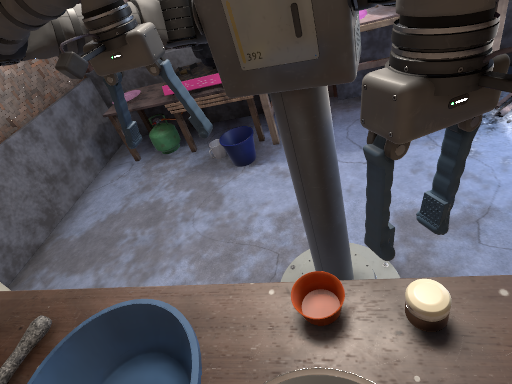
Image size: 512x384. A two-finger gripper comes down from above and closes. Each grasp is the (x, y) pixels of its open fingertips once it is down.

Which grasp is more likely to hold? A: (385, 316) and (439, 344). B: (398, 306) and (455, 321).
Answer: B

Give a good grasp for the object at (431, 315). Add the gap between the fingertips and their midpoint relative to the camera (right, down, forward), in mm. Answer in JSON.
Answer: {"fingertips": [[397, 298], [458, 313]], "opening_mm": 84, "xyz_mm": [265, 176, 501]}

